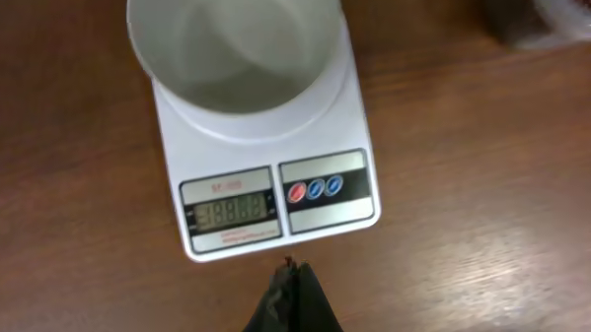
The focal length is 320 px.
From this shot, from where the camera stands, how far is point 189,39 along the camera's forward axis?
0.223 meters

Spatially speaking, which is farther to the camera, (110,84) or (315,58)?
(110,84)

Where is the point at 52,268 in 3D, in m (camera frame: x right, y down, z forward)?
(-0.184, 0.078, 0.244)

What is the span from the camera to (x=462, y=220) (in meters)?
0.274

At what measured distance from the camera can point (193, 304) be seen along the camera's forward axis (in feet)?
0.822

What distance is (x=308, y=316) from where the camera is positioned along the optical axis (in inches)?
2.51

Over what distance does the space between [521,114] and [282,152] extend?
0.224 metres

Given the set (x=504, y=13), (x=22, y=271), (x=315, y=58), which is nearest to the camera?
(x=315, y=58)

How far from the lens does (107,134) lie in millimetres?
255

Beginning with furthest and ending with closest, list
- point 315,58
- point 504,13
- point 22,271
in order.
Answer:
1. point 504,13
2. point 22,271
3. point 315,58

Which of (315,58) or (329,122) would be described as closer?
(315,58)

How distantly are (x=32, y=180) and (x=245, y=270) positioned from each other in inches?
7.00

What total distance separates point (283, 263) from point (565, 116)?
0.291m

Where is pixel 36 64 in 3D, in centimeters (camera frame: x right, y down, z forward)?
(-20.4, -8.0, 25.5)

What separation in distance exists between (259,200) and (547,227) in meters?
0.258

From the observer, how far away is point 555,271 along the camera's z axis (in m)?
0.278

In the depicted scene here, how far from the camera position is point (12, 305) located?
24.0 centimetres

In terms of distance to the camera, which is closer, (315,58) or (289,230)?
(315,58)

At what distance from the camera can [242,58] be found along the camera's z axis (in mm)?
226

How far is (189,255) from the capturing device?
9.42 inches

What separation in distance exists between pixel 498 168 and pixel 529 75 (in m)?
0.094

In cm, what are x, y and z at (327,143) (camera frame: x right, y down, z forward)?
(2.4, -1.7, 24.6)

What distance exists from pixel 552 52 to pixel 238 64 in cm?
29.2
